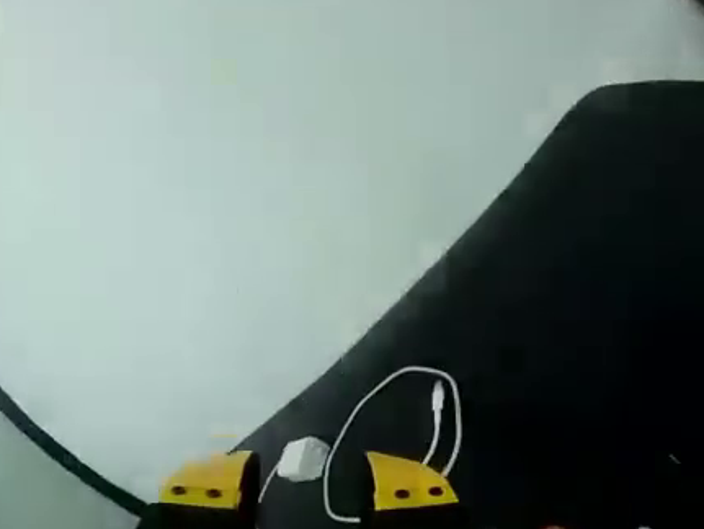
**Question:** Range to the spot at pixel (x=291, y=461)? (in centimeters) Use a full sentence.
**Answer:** Relative to the camera, the spot at pixel (x=291, y=461) sits at a depth of 32.3 cm.

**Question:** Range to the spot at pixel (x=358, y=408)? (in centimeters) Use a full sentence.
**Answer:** Relative to the camera, the spot at pixel (x=358, y=408) sits at a depth of 35.4 cm.

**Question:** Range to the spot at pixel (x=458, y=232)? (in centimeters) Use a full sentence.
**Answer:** Relative to the camera, the spot at pixel (x=458, y=232) sits at a depth of 43.6 cm.

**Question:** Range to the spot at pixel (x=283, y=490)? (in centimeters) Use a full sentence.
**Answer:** Relative to the camera, the spot at pixel (x=283, y=490) sits at a depth of 34.1 cm.

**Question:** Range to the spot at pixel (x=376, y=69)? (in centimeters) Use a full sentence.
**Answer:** Relative to the camera, the spot at pixel (x=376, y=69) sits at a depth of 36.7 cm.

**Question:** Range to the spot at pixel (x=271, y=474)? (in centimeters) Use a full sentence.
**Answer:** Relative to the camera, the spot at pixel (x=271, y=474) sits at a depth of 38.9 cm.

